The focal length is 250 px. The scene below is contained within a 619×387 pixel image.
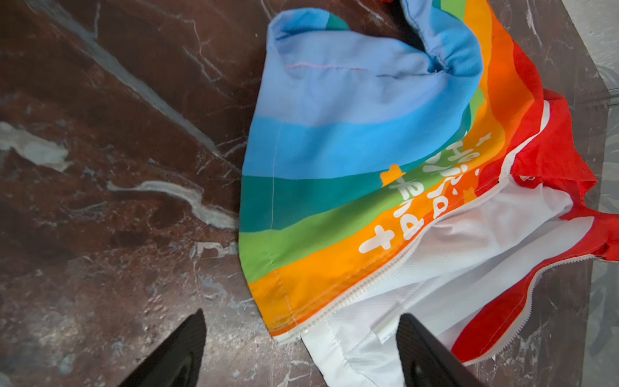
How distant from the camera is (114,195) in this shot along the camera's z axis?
127 mm

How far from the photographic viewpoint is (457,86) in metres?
0.198

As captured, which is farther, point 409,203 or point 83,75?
point 409,203

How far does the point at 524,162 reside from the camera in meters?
0.316

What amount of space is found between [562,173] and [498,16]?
22.1 centimetres

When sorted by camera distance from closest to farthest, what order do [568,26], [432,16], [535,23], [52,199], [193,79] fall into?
[52,199], [193,79], [432,16], [535,23], [568,26]

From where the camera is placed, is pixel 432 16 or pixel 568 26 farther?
pixel 568 26

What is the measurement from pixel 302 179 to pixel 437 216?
153mm

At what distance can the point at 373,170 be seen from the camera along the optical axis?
184mm

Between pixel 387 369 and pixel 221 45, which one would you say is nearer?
pixel 221 45

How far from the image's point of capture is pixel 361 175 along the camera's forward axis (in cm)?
18.0

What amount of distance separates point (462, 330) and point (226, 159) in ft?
0.997

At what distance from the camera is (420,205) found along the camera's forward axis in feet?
0.755

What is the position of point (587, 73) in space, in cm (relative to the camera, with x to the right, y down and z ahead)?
(56.2, -22.9, 51.5)

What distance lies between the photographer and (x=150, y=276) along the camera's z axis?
5.38 inches

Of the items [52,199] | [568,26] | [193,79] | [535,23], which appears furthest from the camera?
[568,26]

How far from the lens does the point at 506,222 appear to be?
27.8 cm

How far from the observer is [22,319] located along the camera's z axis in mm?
111

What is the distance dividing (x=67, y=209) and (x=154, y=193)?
0.124 feet

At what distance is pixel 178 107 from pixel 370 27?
0.178 m

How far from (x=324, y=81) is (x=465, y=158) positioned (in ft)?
0.526

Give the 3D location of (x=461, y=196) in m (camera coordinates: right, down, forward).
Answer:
(0.156, 0.002, 0.260)

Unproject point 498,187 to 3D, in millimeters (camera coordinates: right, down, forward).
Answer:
(218, -7, 294)
